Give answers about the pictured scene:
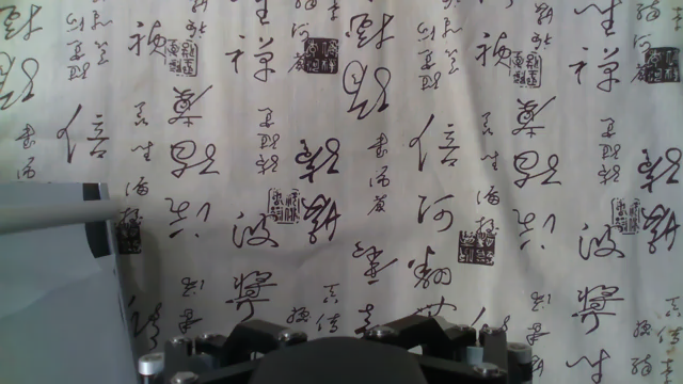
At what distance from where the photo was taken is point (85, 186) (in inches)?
14.17

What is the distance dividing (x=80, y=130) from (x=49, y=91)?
4.3 cm

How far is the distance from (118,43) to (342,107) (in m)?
0.20

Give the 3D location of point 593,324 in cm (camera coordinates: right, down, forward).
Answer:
(22.1, 12.2, 42.9)

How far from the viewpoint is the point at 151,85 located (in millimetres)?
423

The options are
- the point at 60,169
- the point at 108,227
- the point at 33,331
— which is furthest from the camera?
the point at 60,169

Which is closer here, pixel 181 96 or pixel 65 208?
pixel 65 208

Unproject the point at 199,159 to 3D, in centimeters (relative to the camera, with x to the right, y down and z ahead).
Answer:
(-12.7, -2.4, 42.3)

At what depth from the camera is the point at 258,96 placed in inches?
16.73

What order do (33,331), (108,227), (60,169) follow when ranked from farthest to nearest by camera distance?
(60,169), (108,227), (33,331)

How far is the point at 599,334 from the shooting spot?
1.409ft

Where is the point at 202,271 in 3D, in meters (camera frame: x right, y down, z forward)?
(-0.124, 0.073, 0.422)

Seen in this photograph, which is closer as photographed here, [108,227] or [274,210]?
[108,227]

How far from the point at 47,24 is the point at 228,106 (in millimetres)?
172

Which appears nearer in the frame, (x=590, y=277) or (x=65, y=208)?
(x=65, y=208)

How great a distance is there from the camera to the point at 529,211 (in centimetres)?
42.6

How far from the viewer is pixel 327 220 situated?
16.69 inches

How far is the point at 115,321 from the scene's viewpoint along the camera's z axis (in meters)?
0.36

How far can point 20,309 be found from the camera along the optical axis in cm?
26.2

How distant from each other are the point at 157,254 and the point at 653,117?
1.482 feet

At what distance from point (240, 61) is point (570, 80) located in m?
0.29

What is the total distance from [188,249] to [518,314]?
0.29m

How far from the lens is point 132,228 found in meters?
0.42
